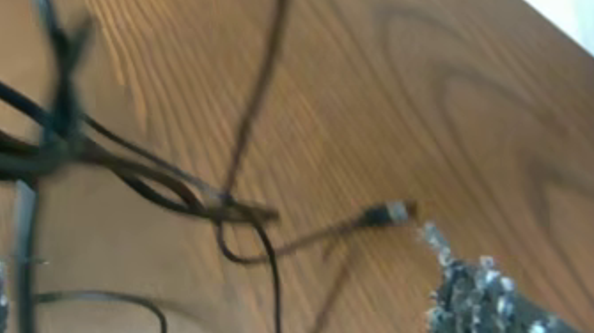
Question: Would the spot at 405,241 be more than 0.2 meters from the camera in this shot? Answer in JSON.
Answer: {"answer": true}

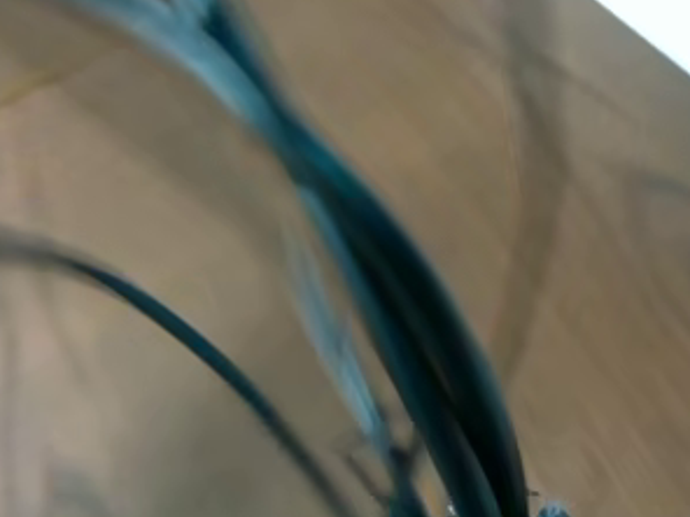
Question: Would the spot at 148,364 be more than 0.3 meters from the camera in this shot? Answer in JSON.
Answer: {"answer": true}

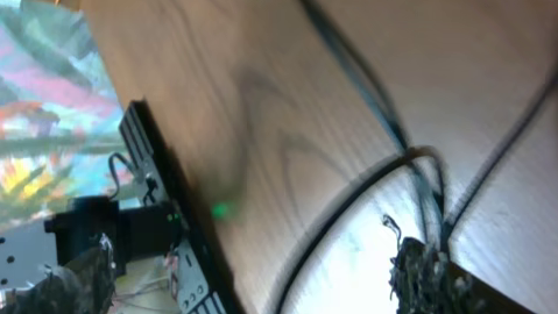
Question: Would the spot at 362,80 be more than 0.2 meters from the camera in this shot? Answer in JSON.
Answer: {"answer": true}

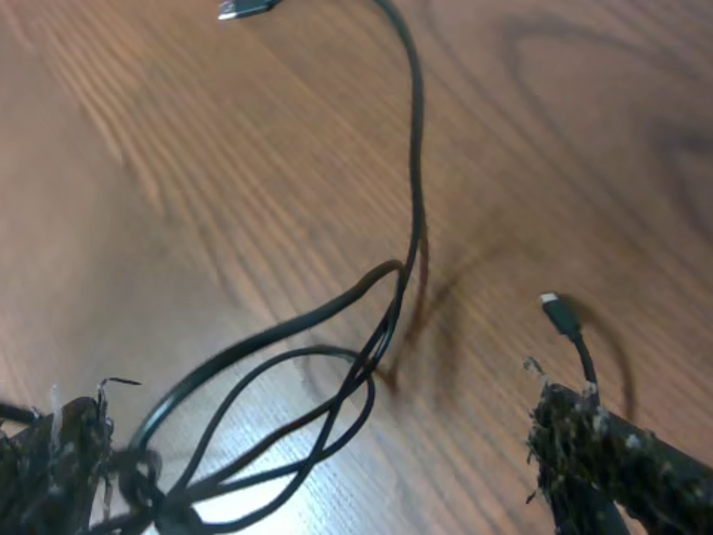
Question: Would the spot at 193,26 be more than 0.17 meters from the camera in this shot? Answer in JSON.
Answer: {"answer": true}

